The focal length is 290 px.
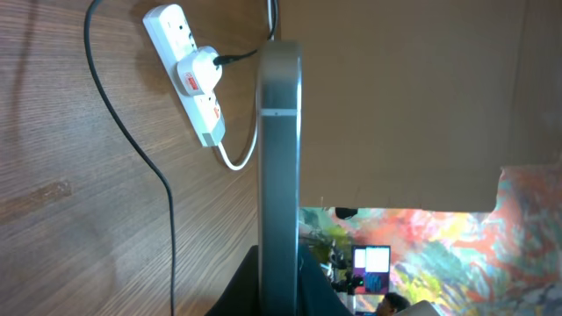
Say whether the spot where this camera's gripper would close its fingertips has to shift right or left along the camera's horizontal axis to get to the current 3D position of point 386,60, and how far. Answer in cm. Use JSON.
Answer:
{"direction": "right", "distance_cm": 31.1}

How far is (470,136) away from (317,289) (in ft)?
3.201

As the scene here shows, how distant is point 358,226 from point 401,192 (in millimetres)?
1738

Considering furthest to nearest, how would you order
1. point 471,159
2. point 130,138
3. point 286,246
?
point 471,159 → point 130,138 → point 286,246

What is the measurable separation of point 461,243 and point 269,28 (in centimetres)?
259.7

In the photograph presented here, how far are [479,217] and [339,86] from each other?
89.07 inches

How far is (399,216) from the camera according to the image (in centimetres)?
251.0

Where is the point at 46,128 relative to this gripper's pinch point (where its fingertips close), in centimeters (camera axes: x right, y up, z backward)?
(-19.4, 5.9, -13.8)

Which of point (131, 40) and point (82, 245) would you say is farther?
point (131, 40)

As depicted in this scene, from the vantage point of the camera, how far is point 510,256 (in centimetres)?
243.4

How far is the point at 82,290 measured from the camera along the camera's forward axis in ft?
0.872

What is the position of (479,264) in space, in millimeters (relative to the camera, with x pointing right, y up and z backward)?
(1759, -937, -2497)

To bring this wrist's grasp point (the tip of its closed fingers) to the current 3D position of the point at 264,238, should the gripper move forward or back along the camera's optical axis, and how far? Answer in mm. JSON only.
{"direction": "back", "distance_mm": 35}

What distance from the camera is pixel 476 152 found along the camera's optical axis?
867mm

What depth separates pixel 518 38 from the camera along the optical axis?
757 millimetres

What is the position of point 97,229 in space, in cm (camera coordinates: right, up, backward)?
(-18.3, -7.0, -27.9)

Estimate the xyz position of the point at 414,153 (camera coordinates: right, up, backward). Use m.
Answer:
(0.424, 0.018, -0.903)

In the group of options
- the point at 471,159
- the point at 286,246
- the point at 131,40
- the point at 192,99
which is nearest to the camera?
the point at 286,246

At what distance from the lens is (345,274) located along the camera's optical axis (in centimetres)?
228.2

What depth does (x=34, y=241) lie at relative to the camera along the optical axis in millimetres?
226

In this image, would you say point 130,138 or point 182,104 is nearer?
point 130,138

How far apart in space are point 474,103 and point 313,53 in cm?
49.7

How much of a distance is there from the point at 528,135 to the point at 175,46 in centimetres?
97.7

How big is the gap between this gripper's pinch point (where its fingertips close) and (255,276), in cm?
2.6

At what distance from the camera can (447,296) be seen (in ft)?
8.600

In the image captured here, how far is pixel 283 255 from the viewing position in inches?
2.43
